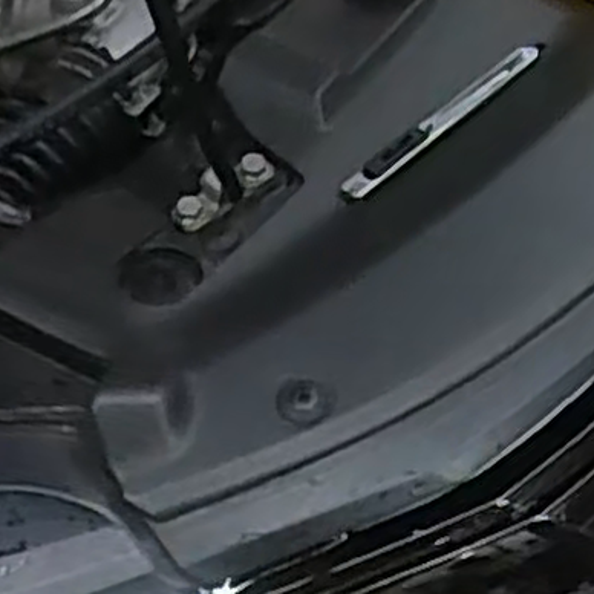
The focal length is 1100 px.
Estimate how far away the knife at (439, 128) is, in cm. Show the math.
Edge pixels: (342, 197), (540, 44)
Real size parallel to the image plane ~ 11.3 cm
Size in pixels = sqrt((540 - 342)**2 + (197 - 44)**2) = 250 px
Distance from the camera = focal length * real size / size in pixels = 1100 * 11.3 / 250 = 49.7 cm
